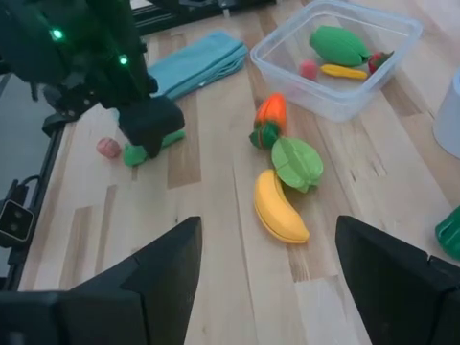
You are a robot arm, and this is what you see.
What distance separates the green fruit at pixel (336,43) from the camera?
44.0 cm.

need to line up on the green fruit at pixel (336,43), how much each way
Right 12.4 cm, up 7.4 cm.

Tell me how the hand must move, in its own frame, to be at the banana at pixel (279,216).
Right 2.8 cm, down 9.7 cm, forward 18.9 cm.

